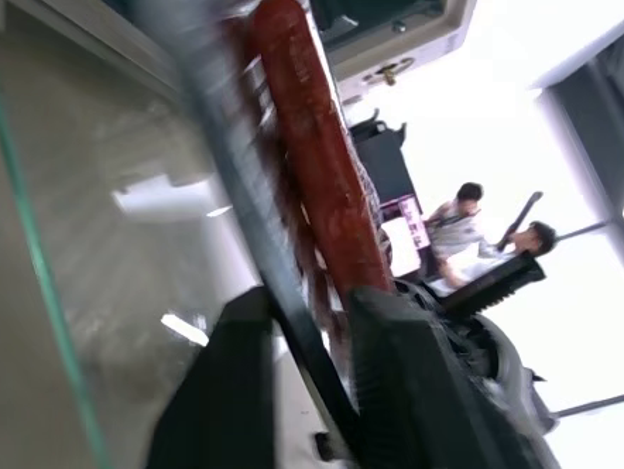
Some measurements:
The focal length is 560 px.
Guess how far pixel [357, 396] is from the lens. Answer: 0.084 m
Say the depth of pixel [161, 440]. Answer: 0.064 m
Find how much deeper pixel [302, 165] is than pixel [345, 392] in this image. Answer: 0.045 m
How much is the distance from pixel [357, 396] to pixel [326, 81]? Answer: 0.076 m
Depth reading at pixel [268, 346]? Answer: 0.076 m
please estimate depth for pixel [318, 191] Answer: 0.130 m
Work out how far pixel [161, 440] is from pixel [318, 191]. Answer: 0.077 m
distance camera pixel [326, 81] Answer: 0.131 m
